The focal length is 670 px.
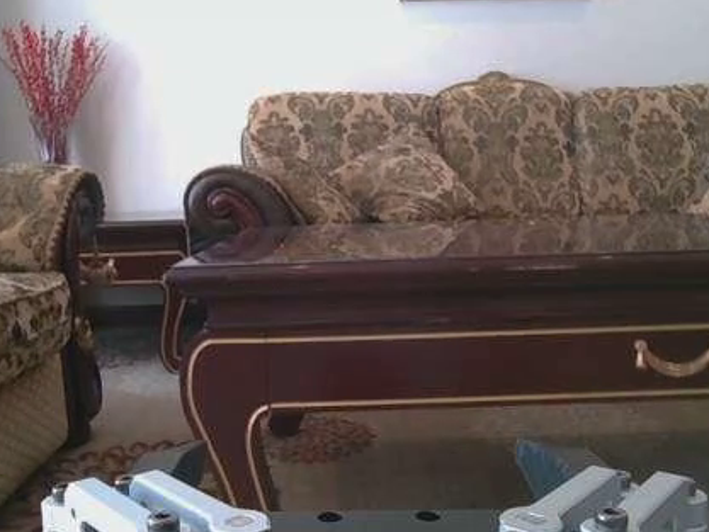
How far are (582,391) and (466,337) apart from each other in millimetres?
173

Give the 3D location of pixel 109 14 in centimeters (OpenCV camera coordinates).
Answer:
(-101.7, -104.2, 278.3)

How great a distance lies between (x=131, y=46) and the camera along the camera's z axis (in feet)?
9.194

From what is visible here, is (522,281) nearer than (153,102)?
Yes

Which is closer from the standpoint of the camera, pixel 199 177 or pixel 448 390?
pixel 448 390

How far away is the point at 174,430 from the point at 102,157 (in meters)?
1.621

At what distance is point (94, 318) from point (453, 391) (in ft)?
7.515

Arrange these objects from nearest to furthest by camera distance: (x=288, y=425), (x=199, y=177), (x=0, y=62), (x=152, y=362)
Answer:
1. (x=288, y=425)
2. (x=199, y=177)
3. (x=152, y=362)
4. (x=0, y=62)

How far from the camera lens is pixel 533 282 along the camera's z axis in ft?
2.812

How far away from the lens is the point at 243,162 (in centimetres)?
258.8

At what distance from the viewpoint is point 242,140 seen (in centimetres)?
258.4

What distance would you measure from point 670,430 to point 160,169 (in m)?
2.184

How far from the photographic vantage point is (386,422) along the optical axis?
65.74 inches

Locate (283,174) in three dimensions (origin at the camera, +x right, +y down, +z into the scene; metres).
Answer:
(-0.226, -0.286, 2.117)

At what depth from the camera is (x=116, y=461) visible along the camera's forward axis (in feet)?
4.757

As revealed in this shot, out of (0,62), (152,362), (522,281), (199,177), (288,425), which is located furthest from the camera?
(0,62)

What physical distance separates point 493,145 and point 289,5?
1.030 meters

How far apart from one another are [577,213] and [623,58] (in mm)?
830

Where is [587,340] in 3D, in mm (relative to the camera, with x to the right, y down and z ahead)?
(307, 100, 892)

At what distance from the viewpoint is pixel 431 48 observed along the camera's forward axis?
2855 millimetres

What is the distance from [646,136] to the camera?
8.485 ft

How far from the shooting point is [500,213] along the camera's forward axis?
2.559m

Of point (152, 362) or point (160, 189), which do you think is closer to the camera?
point (152, 362)
